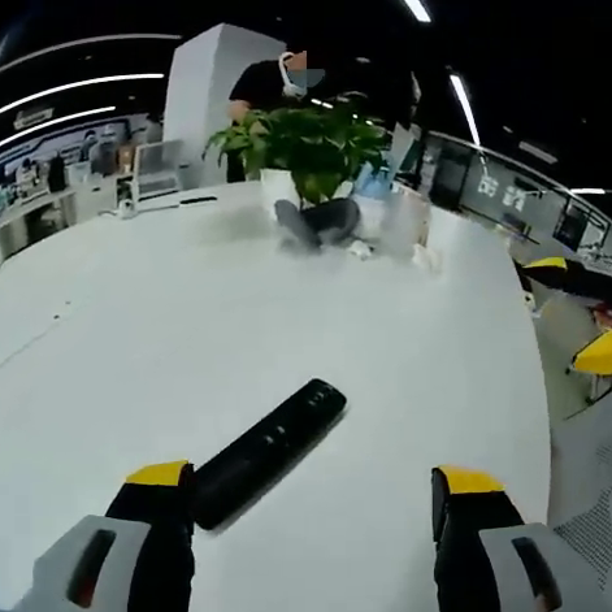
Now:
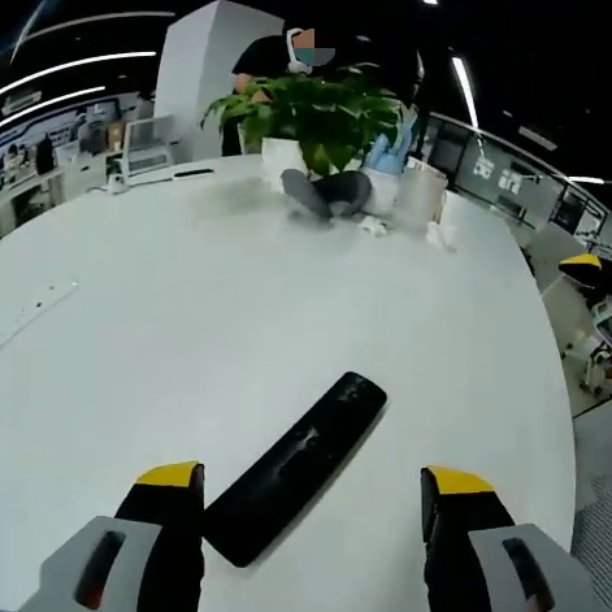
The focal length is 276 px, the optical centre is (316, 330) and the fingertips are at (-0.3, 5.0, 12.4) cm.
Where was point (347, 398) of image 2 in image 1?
[311, 401]
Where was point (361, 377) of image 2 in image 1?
[325, 383]
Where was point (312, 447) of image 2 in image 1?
[275, 440]
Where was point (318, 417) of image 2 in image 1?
[282, 416]
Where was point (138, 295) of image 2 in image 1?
[143, 312]
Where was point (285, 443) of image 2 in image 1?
[253, 435]
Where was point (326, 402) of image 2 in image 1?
[291, 404]
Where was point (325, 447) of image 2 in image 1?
[286, 440]
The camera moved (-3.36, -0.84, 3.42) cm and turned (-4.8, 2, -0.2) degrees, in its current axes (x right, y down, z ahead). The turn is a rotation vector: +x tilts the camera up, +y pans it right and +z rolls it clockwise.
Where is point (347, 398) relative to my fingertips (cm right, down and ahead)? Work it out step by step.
Match in image 1: (311, 401)
Lens distortion: small
With the camera's turn undone = (311, 401) rotated by (4.8, -2, 0.2) degrees = (301, 377)
Shift in x = 301 - 347 = -46 px
Pixels from centre = 301 - 316 = -15 px
Depth = (focal length × move right - pixels from centre × move ahead) / shift = (276 × (-3.36) - (-15) × 3.42) / (-46) = (-927.36 - (-51.3)) / (-46) = -876.06 / (-46) = 19.0 cm
Right of the camera = (x - centre x) × depth / focal length = (347 - 316) × 19.0 / 276 = 2.1 cm
Down from the camera = (y - centre y) × depth / focal length = (398 - 330) × 19.0 / 276 = 4.7 cm
Offset = (right, down, depth) - fingertips = (2.1, 4.7, 19.0) - (-0.3, 5.0, 12.4) = (2.4, -0.3, 6.6) cm
Would the fingertips close on that exact spot? no
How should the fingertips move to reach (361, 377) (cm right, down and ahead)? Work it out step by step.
Match in image 1: (325, 383)
Lens distortion: small
With the camera's turn undone = (325, 383) rotated by (4.8, -2, 0.2) degrees = (315, 359)
Shift in x = 315 - 361 = -46 px
Pixels from centre = 315 - 316 = -1 px
Depth = (focal length × move right - pixels from centre × move ahead) / shift = (276 × (-3.36) - (-1) × 3.42) / (-46) = (-927.36 - (-3.42)) / (-46) = -923.94 / (-46) = 20.1 cm
Right of the camera = (x - centre x) × depth / focal length = (361 - 316) × 20.1 / 276 = 3.3 cm
Down from the camera = (y - centre y) × depth / focal length = (377 - 330) × 20.1 / 276 = 3.4 cm
Offset = (right, down, depth) - fingertips = (3.3, 3.4, 20.1) - (-0.3, 5.0, 12.4) = (3.6, -1.6, 7.7) cm
Would the fingertips close on that exact spot? no
